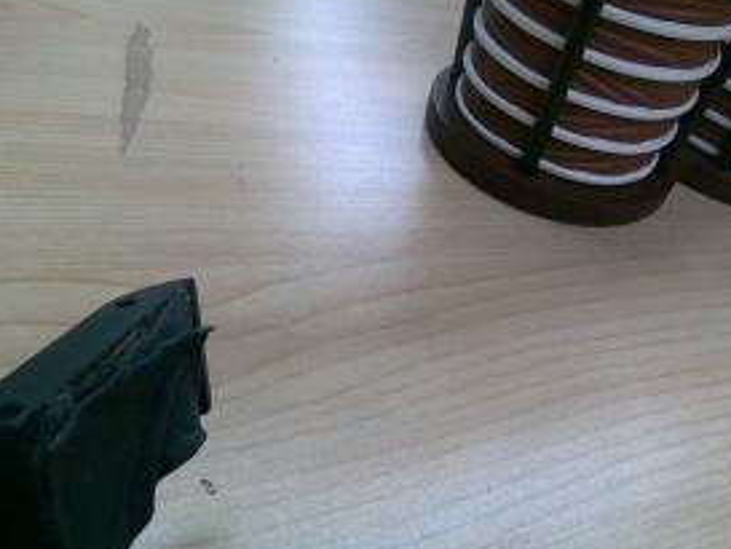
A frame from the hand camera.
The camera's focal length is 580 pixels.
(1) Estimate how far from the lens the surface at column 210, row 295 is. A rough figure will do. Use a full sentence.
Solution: The distance between the lens and the surface at column 210, row 295 is 16 cm.
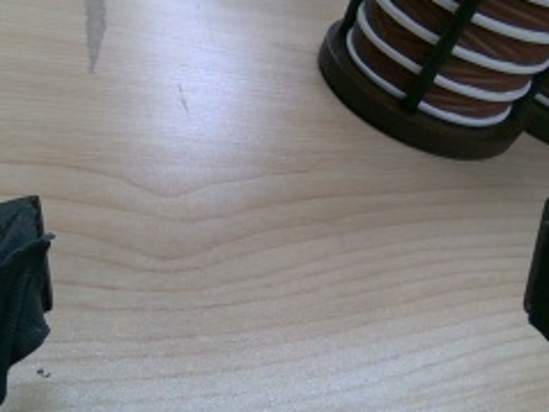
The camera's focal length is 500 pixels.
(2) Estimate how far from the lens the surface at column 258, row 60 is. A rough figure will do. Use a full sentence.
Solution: The distance between the lens and the surface at column 258, row 60 is 24 cm.
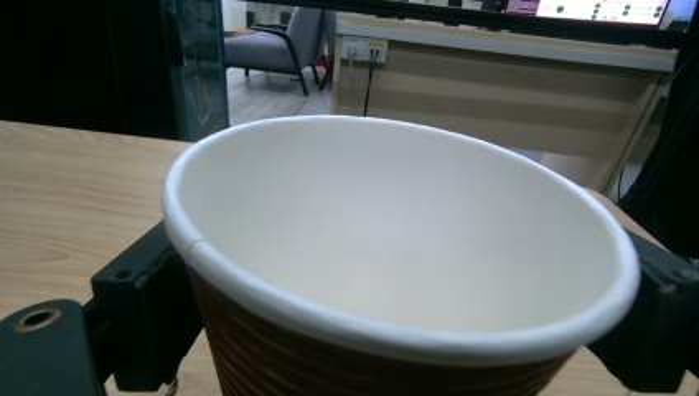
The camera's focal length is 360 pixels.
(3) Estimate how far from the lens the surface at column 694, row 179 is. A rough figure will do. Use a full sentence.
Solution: The distance between the lens and the surface at column 694, row 179 is 102 cm.
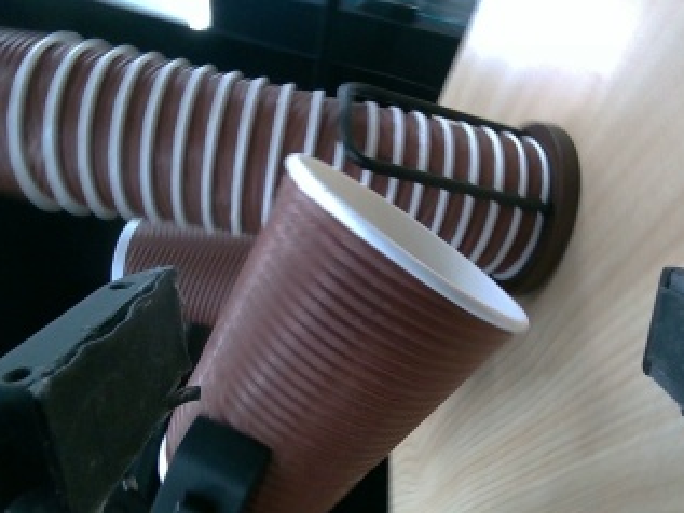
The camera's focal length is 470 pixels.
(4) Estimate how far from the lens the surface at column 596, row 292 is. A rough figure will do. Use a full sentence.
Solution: The distance between the lens and the surface at column 596, row 292 is 21 cm.
